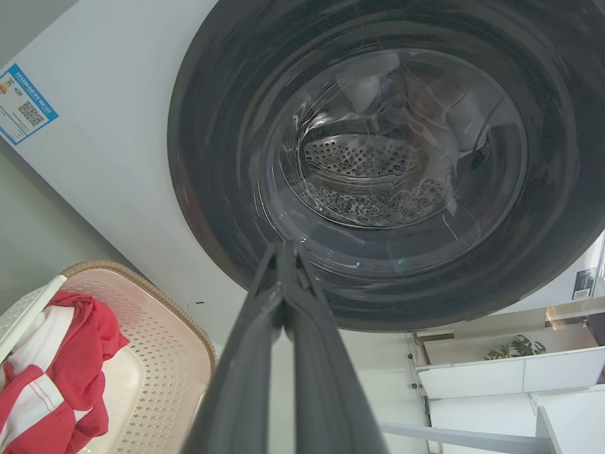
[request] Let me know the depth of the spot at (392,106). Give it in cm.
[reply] 35.9 centimetres
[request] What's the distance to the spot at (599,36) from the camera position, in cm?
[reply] 24.6 centimetres
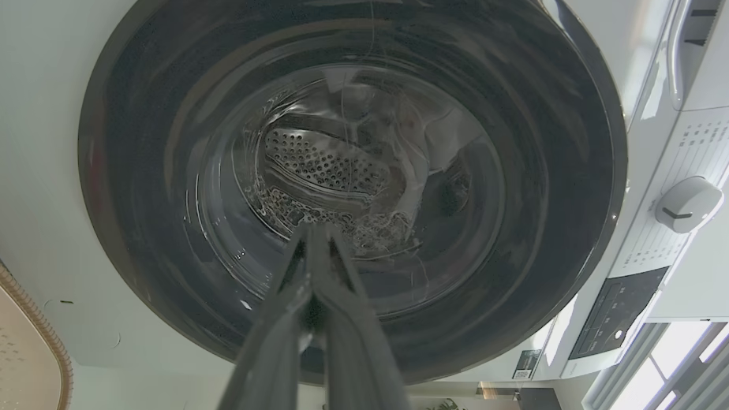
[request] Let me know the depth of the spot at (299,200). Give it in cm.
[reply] 43.6 centimetres
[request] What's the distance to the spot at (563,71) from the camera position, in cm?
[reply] 30.0 centimetres
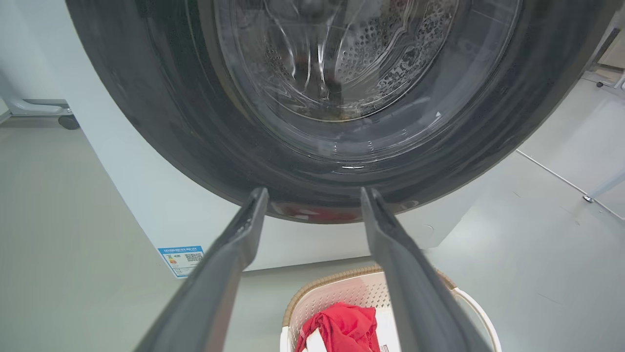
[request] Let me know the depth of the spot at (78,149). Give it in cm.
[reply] 65.3 centimetres
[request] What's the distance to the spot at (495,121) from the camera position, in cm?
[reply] 30.0 centimetres
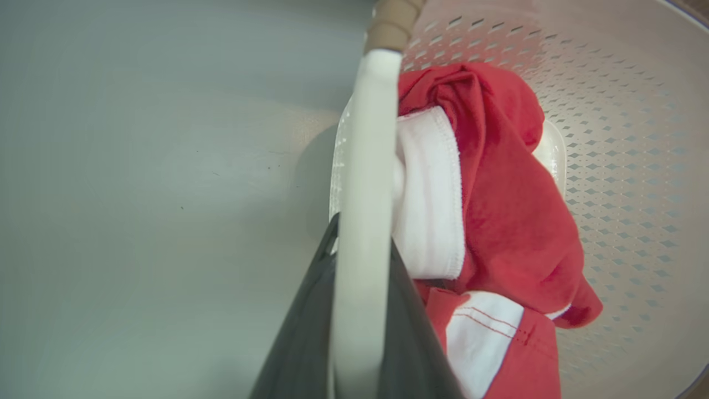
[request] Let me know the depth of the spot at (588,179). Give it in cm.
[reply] 24.2 centimetres
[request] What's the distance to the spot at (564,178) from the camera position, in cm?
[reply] 26.2 centimetres
